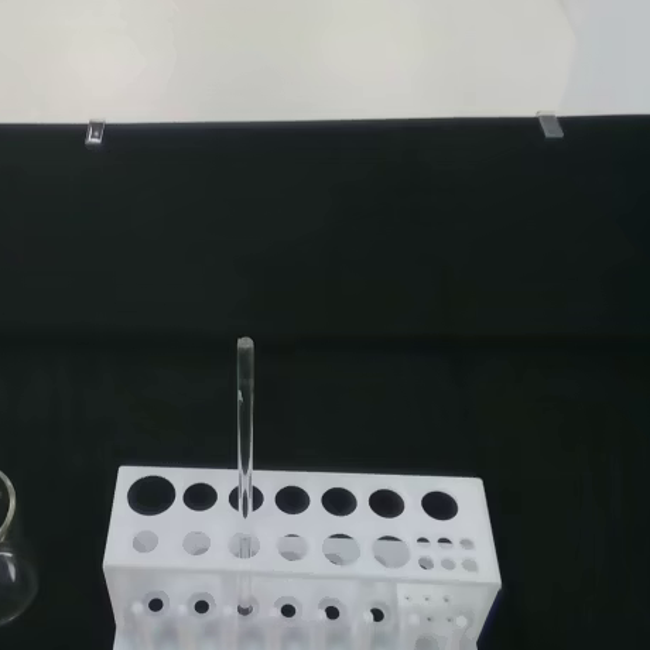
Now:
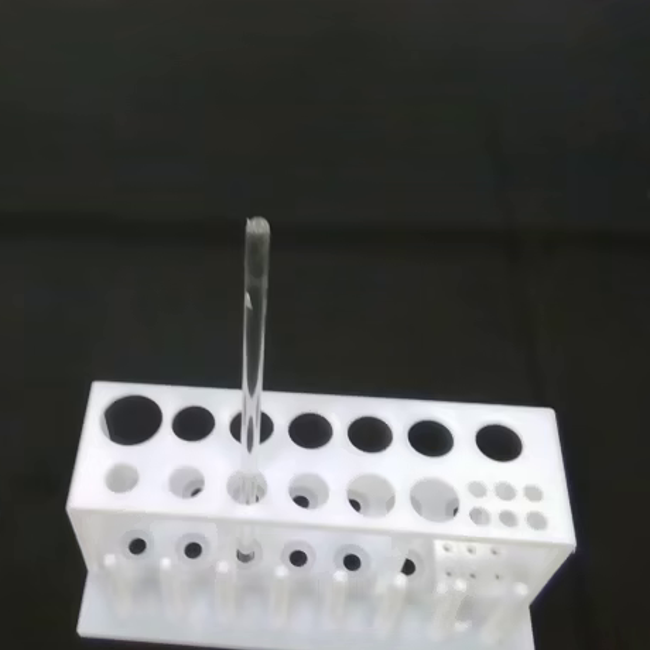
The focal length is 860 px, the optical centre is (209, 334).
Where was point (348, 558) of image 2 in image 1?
[328, 609]
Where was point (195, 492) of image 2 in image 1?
[203, 550]
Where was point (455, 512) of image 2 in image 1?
[407, 560]
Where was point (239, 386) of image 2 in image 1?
[235, 466]
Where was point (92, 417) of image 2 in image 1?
[120, 494]
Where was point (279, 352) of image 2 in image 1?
[268, 442]
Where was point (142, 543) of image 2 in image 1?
[159, 602]
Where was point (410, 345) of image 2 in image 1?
[376, 434]
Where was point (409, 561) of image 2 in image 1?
[378, 610]
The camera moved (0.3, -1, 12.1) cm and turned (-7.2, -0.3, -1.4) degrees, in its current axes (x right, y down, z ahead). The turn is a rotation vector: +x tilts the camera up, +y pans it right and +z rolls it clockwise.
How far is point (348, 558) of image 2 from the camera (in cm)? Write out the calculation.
Same point in image 1: (328, 609)
Lens distortion: small
Corrected for the turn = (328, 609) rotated by (7.2, 0.3, 1.4) degrees = (324, 497)
Shift in y = 497 - 558 = -61 px
Pixels from centre = 497 - 334 = 163 px
Depth = (focal length * move down - pixels from centre * move ahead) / shift = (860 * (-1) - 163 * 12.1) / (-61) = (-860 - 1972.3) / (-61) = -2832.3 / (-61) = 46.4 cm
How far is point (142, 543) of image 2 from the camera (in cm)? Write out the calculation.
Same point in image 1: (159, 602)
Lens distortion: small
Corrected for the turn = (159, 602) rotated by (7.2, 0.3, 1.4) degrees = (160, 486)
Shift in y = 486 - 543 = -57 px
Pixels from centre = 486 - 334 = 152 px
Depth = (focal length * move down - pixels from centre * move ahead) / shift = (860 * (-1) - 152 * 12.1) / (-57) = (-860 - 1839.2) / (-57) = -2699.2 / (-57) = 47.4 cm
